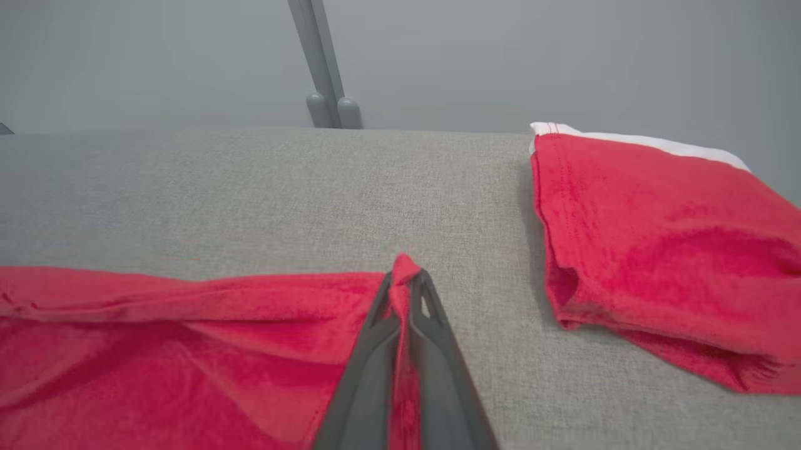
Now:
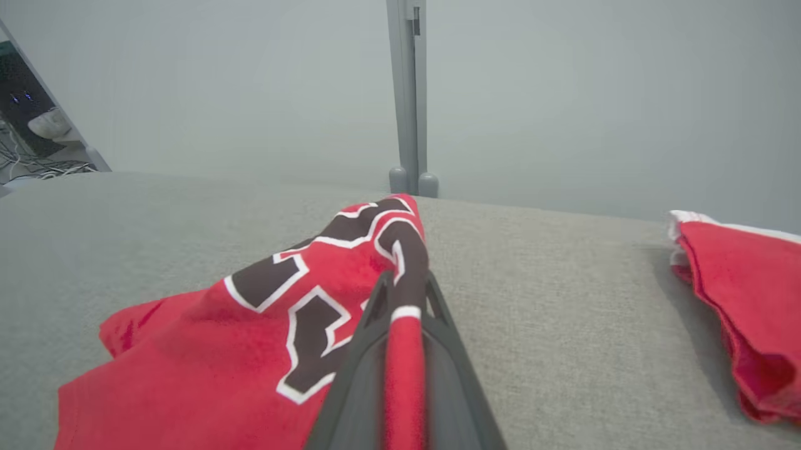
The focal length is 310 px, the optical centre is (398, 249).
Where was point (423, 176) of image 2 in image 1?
[341, 101]
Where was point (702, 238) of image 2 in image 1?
[552, 151]
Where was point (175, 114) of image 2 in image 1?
[60, 57]
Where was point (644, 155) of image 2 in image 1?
[563, 59]
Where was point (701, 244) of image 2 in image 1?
[548, 158]
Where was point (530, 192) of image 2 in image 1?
[455, 110]
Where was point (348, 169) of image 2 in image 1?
[264, 101]
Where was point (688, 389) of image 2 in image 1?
[510, 303]
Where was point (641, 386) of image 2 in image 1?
[466, 304]
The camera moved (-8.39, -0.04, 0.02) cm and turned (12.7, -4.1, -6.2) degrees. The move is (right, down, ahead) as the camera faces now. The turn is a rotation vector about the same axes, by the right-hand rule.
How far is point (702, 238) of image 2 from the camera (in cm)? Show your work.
In image 1: (552, 151)
Lens distortion: too large to triangulate
Estimated depth ~ 19.4 cm
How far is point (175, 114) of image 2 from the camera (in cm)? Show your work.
In image 1: (60, 57)
Lens distortion: too large to triangulate
Estimated depth ~ 73.2 cm
